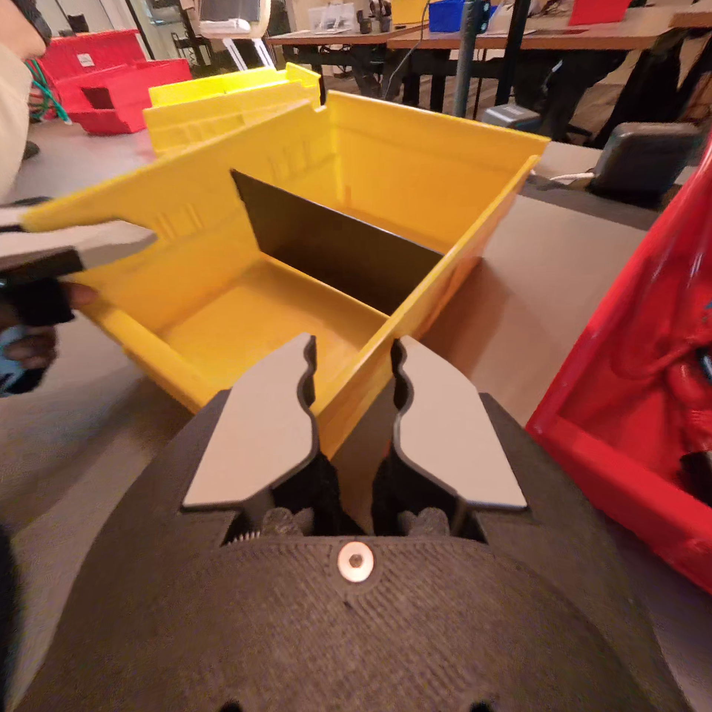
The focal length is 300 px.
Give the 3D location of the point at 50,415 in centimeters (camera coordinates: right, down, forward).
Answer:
(-23.3, 4.5, 22.8)

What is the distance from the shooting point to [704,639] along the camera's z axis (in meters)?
0.127

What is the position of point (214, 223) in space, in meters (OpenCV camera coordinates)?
(-0.116, -0.109, 0.245)

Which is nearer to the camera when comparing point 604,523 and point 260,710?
point 260,710

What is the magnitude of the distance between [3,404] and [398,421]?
333 millimetres

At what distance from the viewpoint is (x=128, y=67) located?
908 mm

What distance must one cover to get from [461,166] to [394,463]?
0.912ft

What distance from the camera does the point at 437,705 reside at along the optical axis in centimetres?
3.7

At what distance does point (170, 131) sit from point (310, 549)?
63.5 centimetres

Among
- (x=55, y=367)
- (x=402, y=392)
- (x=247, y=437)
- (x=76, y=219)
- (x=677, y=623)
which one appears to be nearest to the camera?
(x=247, y=437)

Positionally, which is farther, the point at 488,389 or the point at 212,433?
the point at 488,389

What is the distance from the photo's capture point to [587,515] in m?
0.061

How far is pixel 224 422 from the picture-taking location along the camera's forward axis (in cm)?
8.1

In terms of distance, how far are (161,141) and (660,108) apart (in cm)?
201.7

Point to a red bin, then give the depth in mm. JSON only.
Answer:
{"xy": [635, 346], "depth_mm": 215}

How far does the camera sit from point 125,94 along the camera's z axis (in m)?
0.736

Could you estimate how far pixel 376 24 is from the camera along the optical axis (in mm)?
1763

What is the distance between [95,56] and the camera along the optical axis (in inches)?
43.34
